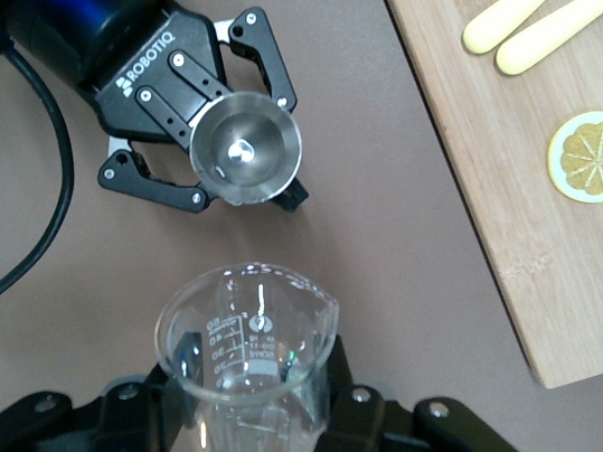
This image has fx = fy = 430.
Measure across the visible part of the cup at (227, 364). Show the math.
Physical span ≈ 5.0 cm
Endpoints: (160, 364), (324, 364)
Apparent span = 324 − 160 = 164 px
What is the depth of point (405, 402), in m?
0.34
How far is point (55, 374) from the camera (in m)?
0.37
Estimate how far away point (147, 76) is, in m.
0.19
